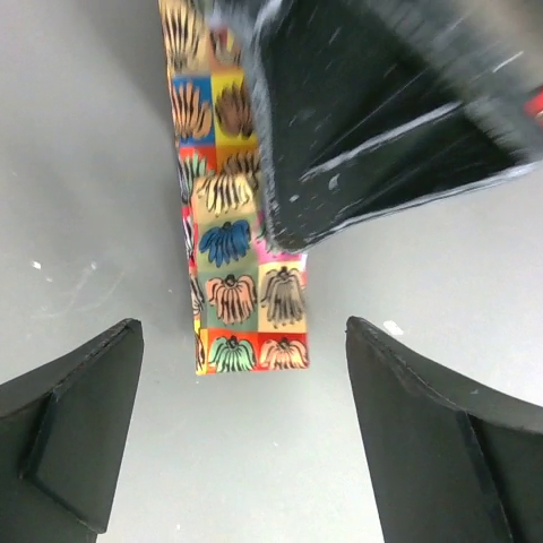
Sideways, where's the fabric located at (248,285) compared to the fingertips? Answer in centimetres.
Right 0.2 cm.
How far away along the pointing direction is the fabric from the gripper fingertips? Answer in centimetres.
1.9 cm.
